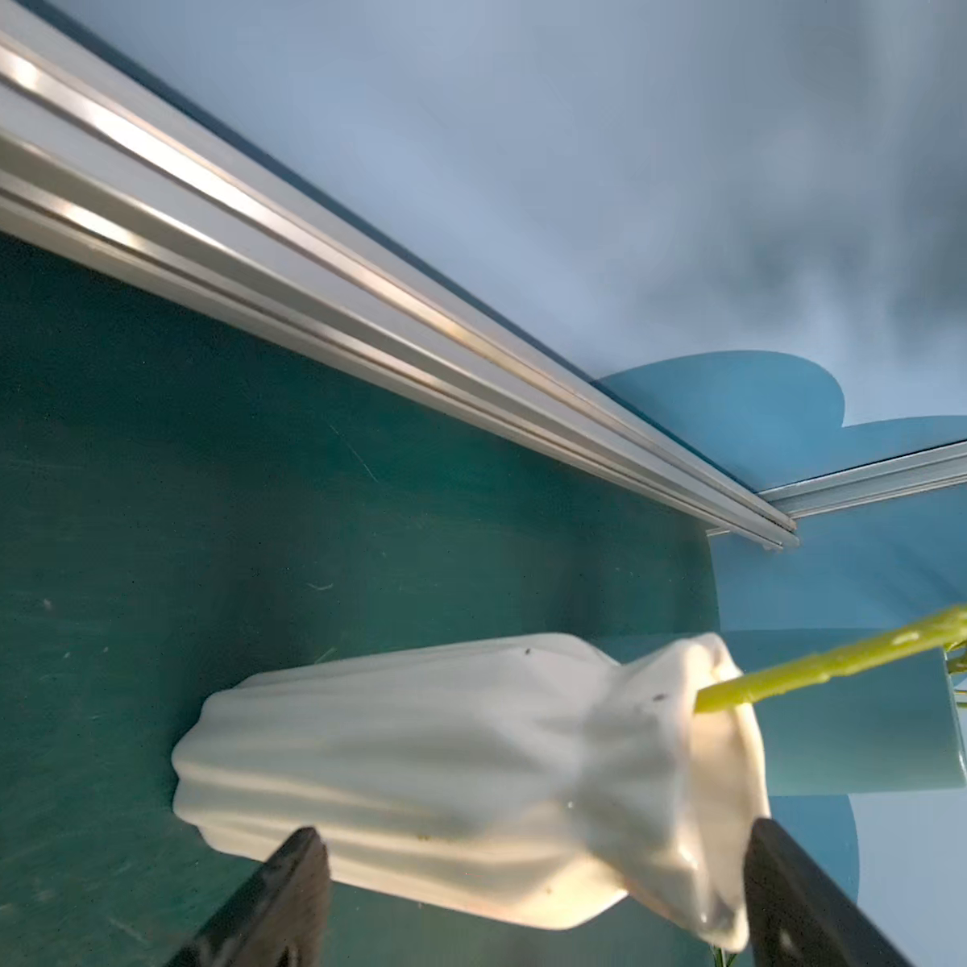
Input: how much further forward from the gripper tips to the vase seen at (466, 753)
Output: Close to 0.016 m.
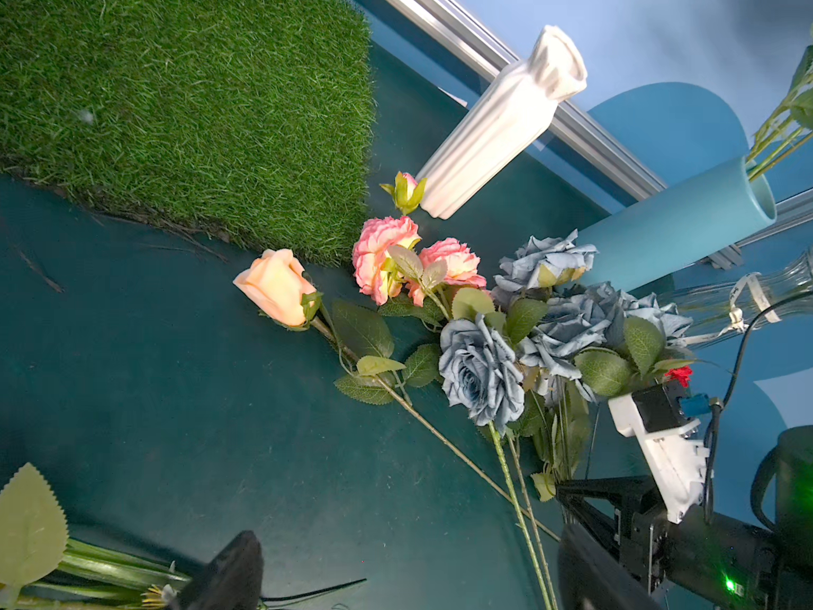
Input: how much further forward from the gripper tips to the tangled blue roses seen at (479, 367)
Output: Close to 0.179 m.
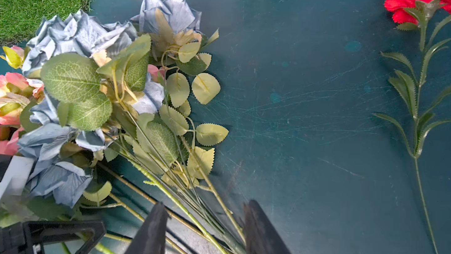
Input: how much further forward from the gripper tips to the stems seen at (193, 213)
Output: Close to 0.107 m.
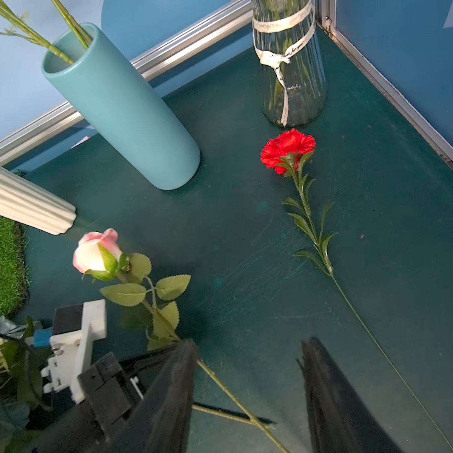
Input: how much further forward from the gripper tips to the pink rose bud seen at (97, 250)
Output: Close to 0.199 m.
